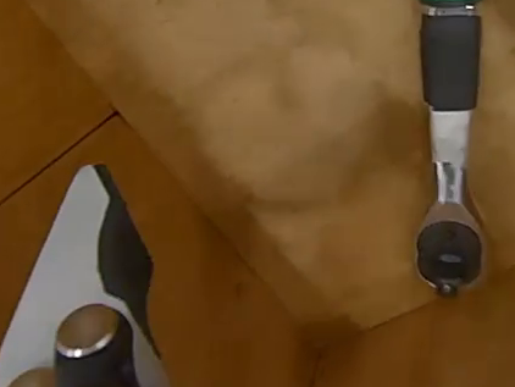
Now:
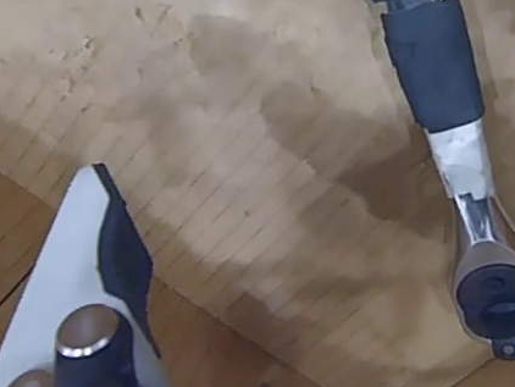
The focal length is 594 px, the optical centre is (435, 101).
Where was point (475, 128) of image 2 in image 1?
[467, 115]
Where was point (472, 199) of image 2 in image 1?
[450, 168]
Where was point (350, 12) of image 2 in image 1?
[398, 5]
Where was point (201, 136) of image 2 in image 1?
[249, 68]
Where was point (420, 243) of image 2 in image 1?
[392, 196]
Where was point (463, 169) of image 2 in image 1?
[450, 143]
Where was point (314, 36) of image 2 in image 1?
[363, 15]
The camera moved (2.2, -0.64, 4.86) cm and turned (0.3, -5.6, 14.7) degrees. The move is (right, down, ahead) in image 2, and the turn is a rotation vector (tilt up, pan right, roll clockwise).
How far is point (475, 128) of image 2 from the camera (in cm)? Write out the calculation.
Same point in image 1: (467, 115)
Lens distortion: small
Corrected for the turn = (467, 115) rotated by (-0.3, 5.6, -14.7) degrees = (528, 102)
Shift in x = 528 - 475 = 53 px
Pixels from centre = 528 - 435 = 93 px
Depth = (focal length * move right - pixels from centre * move ahead) / shift = (594 * 2.2 - 93 * 4.86) / 53 = (1306.8 - 451.98) / 53 = 854.82 / 53 = 16.1 cm
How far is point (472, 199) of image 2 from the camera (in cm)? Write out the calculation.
Same point in image 1: (450, 168)
Lens distortion: small
Corrected for the turn = (450, 168) rotated by (-0.3, 5.6, -14.7) degrees = (525, 158)
Shift in x = 525 - 472 = 53 px
Pixels from centre = 525 - 435 = 90 px
Depth = (focal length * move right - pixels from centre * move ahead) / shift = (594 * 2.2 - 90 * 4.86) / 53 = (1306.8 - 437.4) / 53 = 869.4 / 53 = 16.4 cm
